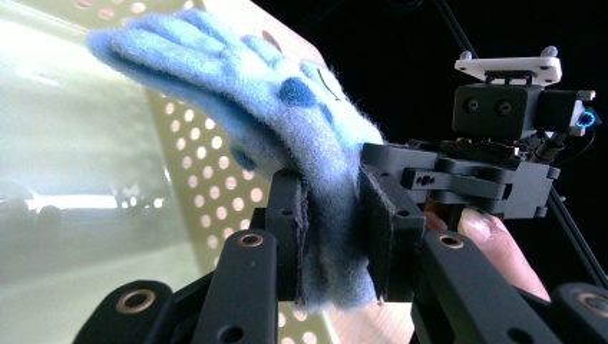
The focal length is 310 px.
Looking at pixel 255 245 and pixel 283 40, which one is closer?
pixel 255 245

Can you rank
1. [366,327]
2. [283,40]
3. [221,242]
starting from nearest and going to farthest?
[221,242] < [366,327] < [283,40]

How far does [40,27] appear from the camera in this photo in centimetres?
20.0

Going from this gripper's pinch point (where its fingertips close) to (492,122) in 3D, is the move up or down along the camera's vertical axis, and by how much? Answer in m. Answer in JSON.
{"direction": "up", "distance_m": 0.037}

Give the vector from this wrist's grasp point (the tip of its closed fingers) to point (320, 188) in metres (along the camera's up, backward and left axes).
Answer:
(0.003, 0.030, 0.005)

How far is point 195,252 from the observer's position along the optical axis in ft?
0.711

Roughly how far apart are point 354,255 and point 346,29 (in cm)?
164.9

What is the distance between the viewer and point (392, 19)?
142.9cm

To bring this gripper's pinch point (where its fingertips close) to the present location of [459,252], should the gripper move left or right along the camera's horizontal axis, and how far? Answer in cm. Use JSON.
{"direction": "right", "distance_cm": 1.9}

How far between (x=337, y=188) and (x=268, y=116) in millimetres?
27

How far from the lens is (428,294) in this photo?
0.200 feet

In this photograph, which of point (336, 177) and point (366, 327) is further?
point (366, 327)

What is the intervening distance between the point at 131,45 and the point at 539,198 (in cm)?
19.6

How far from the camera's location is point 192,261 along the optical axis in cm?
21.7

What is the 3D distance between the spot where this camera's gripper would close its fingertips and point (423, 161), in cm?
5.1

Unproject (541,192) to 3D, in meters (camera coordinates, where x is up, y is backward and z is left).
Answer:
(-0.011, -0.164, -0.126)

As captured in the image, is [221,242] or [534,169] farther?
[221,242]

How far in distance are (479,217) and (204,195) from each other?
170mm

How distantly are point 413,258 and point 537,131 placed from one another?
0.544ft

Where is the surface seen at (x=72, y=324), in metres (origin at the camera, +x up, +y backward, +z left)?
(-0.075, -0.153, 0.115)

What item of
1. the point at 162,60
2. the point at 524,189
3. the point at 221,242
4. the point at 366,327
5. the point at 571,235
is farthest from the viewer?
the point at 571,235

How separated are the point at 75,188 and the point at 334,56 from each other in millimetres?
1541

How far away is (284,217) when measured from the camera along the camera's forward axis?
6.7 centimetres

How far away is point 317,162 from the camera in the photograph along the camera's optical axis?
8.4 centimetres

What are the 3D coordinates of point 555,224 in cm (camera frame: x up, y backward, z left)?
(-18.5, -109.4, -89.2)

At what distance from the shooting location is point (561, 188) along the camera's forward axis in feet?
3.763

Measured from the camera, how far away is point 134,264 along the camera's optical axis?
188 mm
